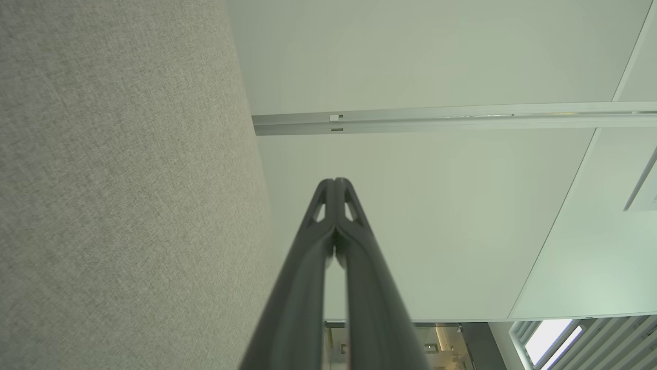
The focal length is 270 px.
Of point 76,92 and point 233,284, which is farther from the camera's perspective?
point 233,284

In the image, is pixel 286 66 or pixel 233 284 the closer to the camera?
pixel 233 284

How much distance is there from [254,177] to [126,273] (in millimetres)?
262

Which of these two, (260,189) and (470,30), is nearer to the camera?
(260,189)

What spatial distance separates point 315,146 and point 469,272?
81.9cm

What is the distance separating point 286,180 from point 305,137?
169 mm

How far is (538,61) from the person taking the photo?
0.68m

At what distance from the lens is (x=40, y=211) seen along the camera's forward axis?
125mm

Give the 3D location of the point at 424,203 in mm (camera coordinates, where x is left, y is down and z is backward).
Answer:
(-330, 61, -928)

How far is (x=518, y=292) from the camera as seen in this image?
1147 mm

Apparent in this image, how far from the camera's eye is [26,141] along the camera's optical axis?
0.12m

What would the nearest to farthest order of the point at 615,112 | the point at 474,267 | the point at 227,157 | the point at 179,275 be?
the point at 179,275 → the point at 227,157 → the point at 615,112 → the point at 474,267

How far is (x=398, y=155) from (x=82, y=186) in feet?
2.56

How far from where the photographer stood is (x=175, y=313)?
0.742 feet

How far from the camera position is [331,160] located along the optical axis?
33.34 inches

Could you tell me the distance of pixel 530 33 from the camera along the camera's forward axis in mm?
644

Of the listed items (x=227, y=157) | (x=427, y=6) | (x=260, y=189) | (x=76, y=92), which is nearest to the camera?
(x=76, y=92)

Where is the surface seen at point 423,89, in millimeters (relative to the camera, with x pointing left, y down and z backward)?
(-259, -260, -722)

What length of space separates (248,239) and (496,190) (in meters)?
0.84

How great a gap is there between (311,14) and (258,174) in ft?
1.42

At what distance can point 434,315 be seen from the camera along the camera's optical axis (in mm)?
1242

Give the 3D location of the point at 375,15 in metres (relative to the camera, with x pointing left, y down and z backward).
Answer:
(-0.114, -0.409, -0.625)

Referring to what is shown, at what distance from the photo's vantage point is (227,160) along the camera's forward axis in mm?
322
